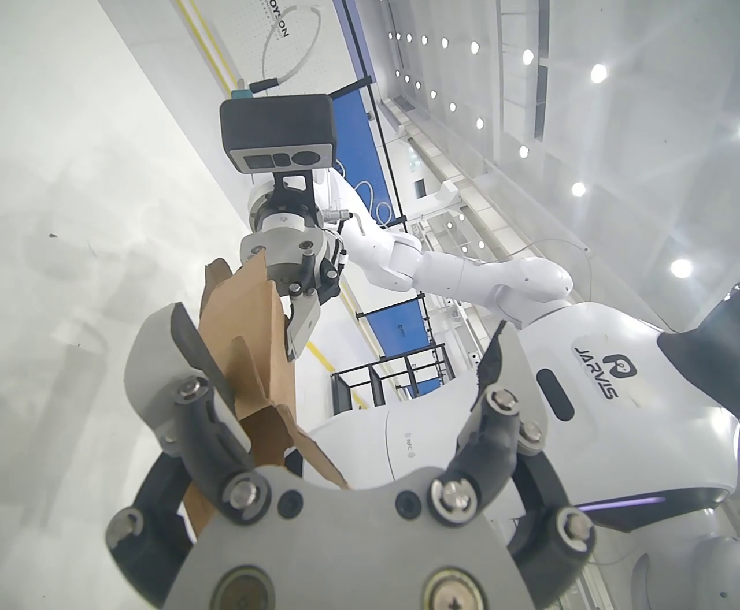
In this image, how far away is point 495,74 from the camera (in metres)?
4.089

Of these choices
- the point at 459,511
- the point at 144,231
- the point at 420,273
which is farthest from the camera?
the point at 420,273

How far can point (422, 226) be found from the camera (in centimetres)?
619.0

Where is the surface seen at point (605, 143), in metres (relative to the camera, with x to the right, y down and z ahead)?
(3.060, -2.029, 3.114)

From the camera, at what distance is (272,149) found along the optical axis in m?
0.161

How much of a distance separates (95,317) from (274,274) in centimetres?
20.3

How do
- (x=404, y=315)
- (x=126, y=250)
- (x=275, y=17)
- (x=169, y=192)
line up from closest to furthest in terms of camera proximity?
(x=126, y=250)
(x=169, y=192)
(x=275, y=17)
(x=404, y=315)

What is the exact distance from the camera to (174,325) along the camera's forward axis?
0.297 ft

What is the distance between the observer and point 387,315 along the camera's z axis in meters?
4.042

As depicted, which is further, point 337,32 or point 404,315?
point 404,315

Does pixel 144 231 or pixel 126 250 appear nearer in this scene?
pixel 126 250

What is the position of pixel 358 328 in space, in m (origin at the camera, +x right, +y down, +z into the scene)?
(0.074, 0.293, 4.349)

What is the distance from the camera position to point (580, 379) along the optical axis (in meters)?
0.324

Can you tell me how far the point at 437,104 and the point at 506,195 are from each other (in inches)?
103.88

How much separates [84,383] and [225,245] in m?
0.361

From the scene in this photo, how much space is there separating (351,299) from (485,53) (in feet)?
14.491

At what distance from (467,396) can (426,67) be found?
743.7 centimetres

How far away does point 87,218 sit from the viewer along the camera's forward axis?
0.913ft

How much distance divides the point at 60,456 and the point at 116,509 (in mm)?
69

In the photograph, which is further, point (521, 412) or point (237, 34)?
point (237, 34)

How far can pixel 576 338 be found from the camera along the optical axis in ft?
1.170

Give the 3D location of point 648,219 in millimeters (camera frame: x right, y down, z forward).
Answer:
(3472, -1063, 2989)

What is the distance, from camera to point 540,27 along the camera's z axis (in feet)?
10.369
